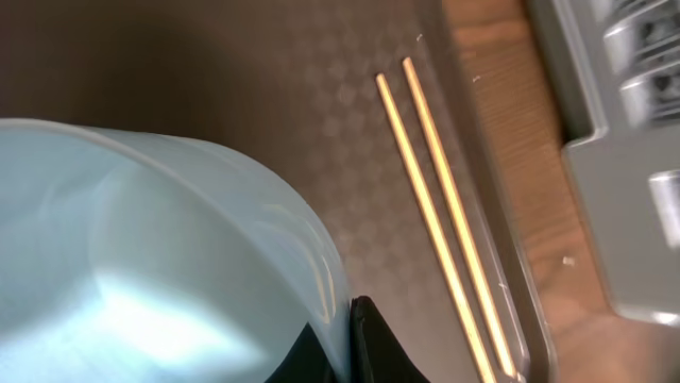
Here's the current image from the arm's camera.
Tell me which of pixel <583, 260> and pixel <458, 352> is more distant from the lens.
pixel <583, 260>
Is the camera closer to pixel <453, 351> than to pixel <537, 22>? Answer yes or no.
yes
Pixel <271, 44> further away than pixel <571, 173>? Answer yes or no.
no
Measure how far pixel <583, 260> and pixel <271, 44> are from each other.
309 millimetres
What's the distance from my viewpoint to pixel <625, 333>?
311 millimetres
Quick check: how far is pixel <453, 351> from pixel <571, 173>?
185 millimetres
